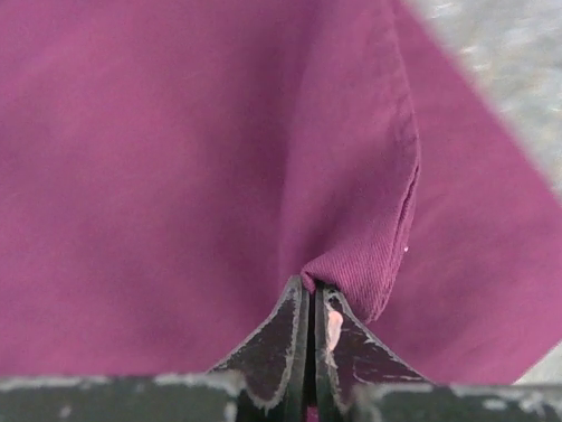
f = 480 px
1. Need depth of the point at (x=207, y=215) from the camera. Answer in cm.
~25.1 cm.
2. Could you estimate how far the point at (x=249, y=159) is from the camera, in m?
~0.255 m.
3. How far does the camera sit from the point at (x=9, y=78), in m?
~0.246 m.
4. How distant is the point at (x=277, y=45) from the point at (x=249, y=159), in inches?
~2.5 in.
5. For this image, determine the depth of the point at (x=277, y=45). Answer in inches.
~10.2 in.
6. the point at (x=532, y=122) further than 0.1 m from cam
Yes.
